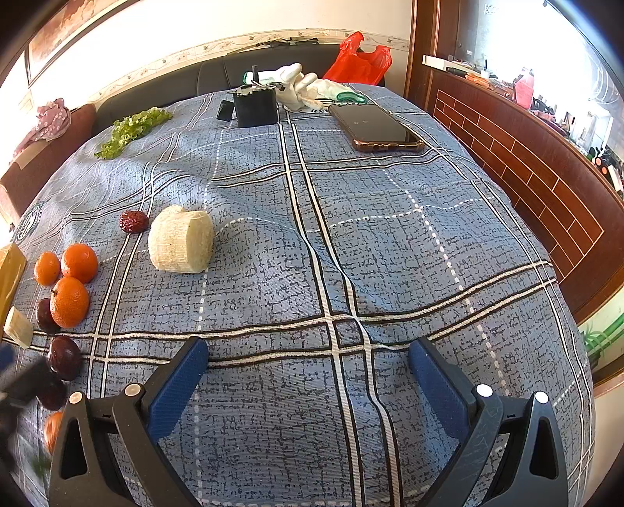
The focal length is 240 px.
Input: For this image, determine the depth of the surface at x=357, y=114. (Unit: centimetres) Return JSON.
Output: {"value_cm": 25.9}
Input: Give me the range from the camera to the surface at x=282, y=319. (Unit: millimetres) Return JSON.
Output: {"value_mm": 113}
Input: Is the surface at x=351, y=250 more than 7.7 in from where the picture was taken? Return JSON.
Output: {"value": false}
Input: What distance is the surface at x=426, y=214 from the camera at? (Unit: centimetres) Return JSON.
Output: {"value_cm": 14.8}
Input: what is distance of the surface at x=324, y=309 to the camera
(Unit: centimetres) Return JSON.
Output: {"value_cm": 11.0}
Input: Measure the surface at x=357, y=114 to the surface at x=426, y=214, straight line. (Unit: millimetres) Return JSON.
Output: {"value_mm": 198}
